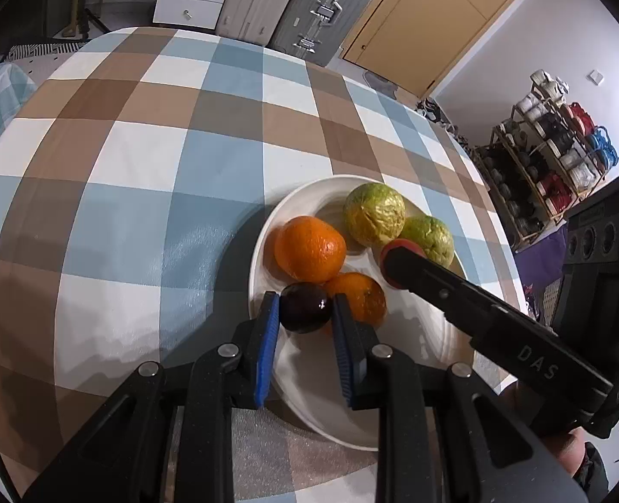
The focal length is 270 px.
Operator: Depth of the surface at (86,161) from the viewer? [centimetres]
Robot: 13.0cm
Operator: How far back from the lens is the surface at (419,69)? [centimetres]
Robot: 170.5cm
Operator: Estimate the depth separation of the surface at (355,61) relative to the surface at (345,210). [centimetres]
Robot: 147.0cm
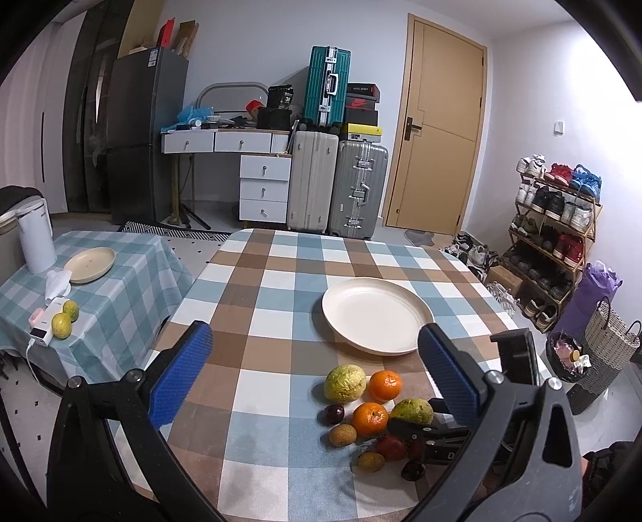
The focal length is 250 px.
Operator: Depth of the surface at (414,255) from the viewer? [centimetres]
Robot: 68.3cm
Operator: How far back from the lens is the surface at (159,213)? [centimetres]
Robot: 172.0cm
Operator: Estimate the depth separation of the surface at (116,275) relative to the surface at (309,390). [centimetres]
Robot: 25.8cm
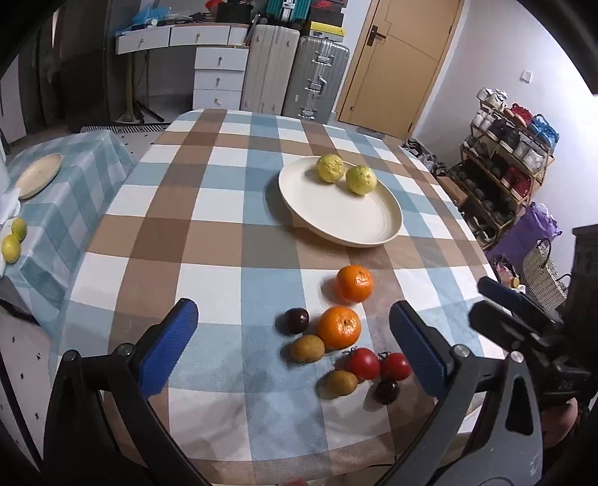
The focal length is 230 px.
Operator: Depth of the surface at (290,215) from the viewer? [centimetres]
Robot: 31.2cm
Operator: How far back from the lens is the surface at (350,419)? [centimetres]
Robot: 15.4cm
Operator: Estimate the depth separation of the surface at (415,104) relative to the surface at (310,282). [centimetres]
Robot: 169.4cm
